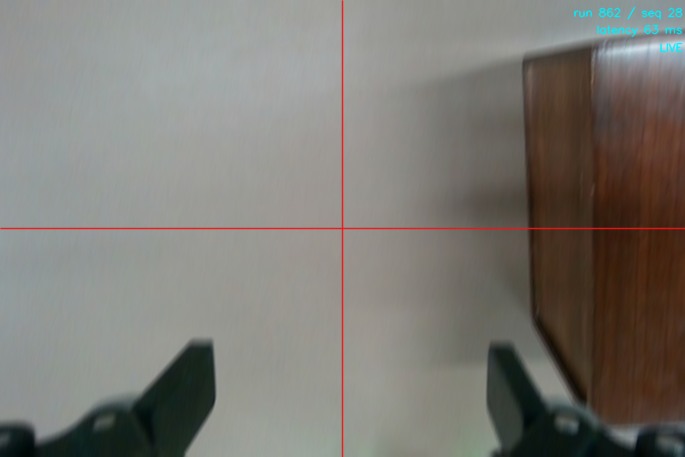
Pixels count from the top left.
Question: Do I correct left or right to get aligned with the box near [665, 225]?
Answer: right

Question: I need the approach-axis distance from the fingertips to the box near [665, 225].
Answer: 214 mm

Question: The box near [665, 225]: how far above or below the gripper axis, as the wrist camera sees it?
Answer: 17 mm up

